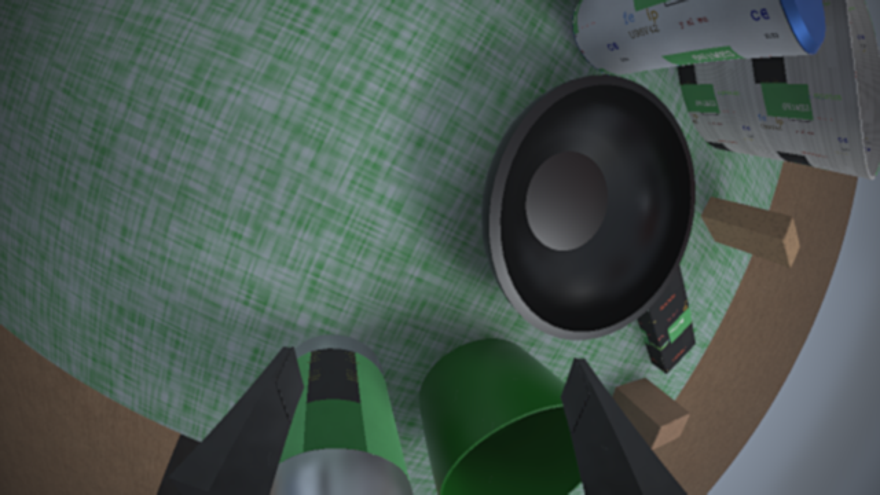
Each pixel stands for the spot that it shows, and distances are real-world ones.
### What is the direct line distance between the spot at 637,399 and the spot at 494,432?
11.9 cm

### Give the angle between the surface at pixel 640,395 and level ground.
90 degrees

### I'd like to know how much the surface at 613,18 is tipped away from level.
90 degrees

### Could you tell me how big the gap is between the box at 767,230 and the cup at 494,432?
17.2 cm

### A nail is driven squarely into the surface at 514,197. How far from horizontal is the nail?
62 degrees

